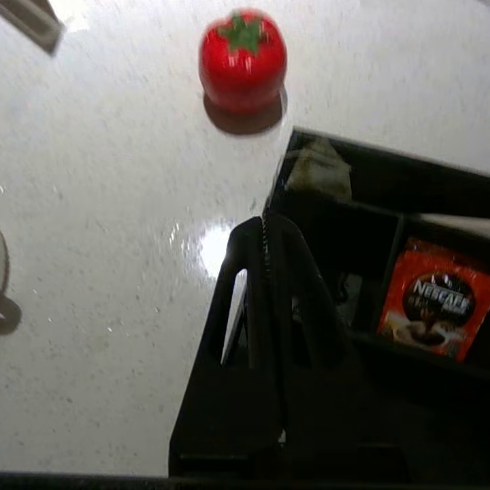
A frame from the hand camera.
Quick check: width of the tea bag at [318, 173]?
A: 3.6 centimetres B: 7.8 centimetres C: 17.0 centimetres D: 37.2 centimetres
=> A
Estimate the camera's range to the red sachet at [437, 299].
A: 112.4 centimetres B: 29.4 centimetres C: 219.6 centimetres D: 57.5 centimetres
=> B
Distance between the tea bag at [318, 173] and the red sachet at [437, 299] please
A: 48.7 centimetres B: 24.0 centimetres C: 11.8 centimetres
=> C
